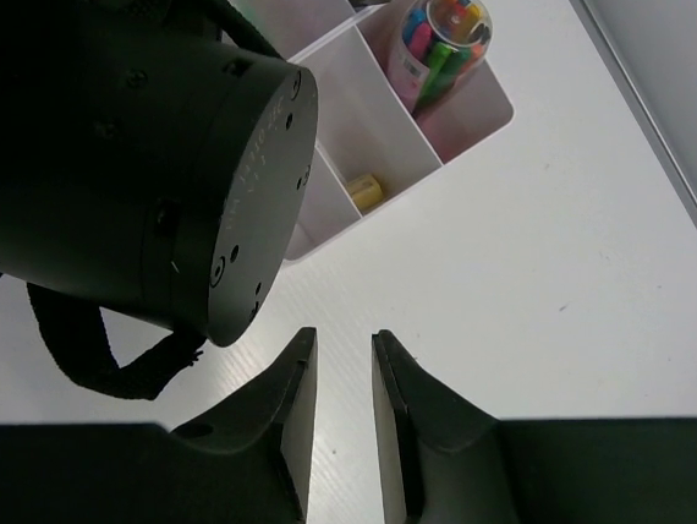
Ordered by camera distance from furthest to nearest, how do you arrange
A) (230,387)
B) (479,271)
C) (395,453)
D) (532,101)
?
(532,101) → (479,271) → (230,387) → (395,453)

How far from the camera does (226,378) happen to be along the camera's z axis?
0.321 meters

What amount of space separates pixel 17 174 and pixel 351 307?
0.942ft

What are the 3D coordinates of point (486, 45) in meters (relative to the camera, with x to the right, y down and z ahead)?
(0.070, -0.109, 0.243)

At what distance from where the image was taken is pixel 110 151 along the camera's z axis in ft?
0.290

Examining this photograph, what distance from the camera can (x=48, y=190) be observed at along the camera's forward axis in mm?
85

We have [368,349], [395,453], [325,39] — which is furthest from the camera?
[368,349]

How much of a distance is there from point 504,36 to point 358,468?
1.337ft

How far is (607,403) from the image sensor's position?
0.439 metres

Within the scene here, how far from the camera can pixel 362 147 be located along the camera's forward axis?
32.8cm

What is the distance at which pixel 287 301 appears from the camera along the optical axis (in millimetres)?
345

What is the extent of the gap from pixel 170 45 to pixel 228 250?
0.139 feet

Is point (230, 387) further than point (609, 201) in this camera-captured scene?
No

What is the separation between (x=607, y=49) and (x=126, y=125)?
1.905 feet

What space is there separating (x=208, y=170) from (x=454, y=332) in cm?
33.1

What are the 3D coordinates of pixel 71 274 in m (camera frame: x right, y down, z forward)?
(-0.051, 0.002, 0.089)

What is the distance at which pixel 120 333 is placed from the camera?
30.2cm

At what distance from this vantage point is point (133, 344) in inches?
11.95

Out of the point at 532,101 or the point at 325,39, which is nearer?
the point at 325,39

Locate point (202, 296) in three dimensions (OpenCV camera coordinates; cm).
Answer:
(-2.7, 0.6, 8.9)

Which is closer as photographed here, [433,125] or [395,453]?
[395,453]

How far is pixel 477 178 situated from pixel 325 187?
0.607ft

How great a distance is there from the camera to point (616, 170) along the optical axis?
0.487 meters
